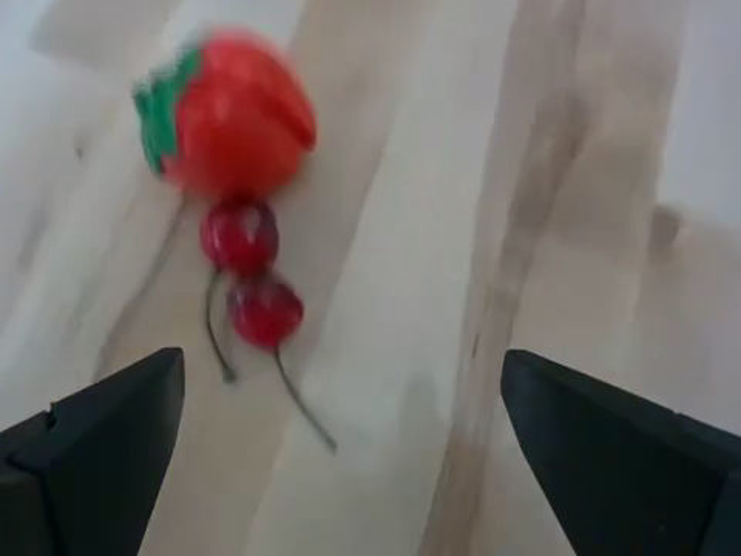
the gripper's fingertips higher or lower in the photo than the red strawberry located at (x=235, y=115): lower
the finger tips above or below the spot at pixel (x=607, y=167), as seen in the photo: below
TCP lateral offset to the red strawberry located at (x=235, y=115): 3 centimeters left
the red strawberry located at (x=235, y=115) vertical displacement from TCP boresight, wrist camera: 5 centimeters up
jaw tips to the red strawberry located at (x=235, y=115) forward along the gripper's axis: 4 centimeters
